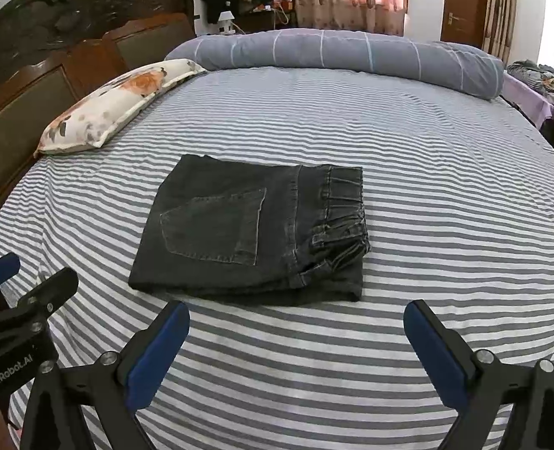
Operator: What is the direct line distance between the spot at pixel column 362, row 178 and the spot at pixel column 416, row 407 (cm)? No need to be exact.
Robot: 32 centimeters.
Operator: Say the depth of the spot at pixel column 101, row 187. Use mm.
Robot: 447 millimeters.
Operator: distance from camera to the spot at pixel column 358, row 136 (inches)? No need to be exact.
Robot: 20 inches.
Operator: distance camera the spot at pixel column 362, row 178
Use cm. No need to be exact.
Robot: 37 centimeters.
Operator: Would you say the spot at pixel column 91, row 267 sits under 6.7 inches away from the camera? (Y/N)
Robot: N.
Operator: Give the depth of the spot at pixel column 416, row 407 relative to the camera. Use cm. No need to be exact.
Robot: 18 centimeters.
